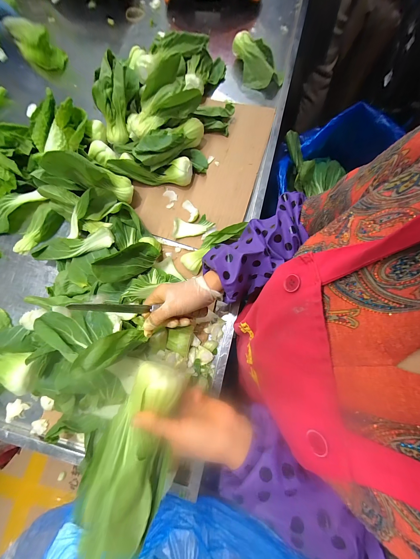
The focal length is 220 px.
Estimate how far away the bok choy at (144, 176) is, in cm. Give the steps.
Edge pixels: (107, 167), (192, 165)
Real size ≈ 19.6 cm
Apparent size = sqrt((192 - 107)^2 + (167 - 165)^2) = 85 px
Distance from the camera = focal length * real size / apparent size = 220 * 19.6 / 85 = 50.7 cm
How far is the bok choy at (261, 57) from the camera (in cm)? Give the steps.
Edge pixels: (243, 30), (263, 90)
Real size ≈ 17.0 cm
Apparent size = sqrt((263 - 243)^2 + (90 - 30)^2) = 63 px
Distance from the camera = focal length * real size / apparent size = 220 * 17.0 / 63 = 59.4 cm
